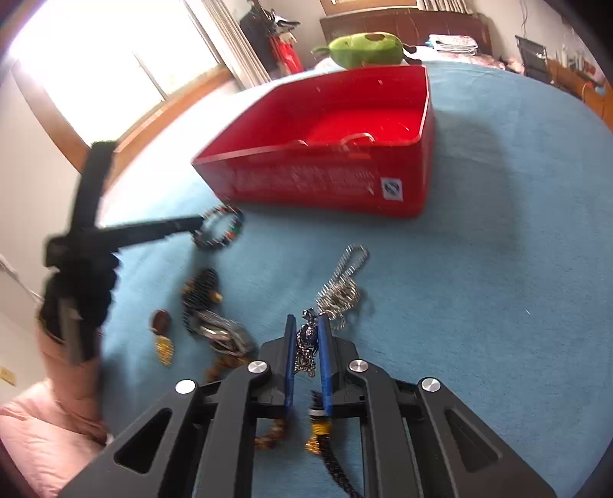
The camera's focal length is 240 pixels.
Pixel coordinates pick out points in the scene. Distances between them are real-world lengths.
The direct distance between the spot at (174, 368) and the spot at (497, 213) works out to 0.316 metres.
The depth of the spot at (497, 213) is 0.144 metres.
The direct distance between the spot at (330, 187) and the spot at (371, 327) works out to 0.111 metres.
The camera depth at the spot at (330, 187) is 0.182 metres.
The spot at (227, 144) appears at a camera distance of 0.278 metres.
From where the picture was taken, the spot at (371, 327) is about 0.144 metres away.
